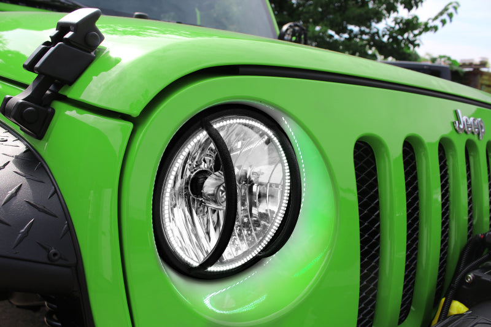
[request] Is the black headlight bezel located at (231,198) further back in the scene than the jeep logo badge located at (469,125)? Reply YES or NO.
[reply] NO
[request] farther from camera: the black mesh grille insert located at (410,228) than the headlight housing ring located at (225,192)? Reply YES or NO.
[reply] YES
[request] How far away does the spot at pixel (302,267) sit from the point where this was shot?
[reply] 70.0 cm
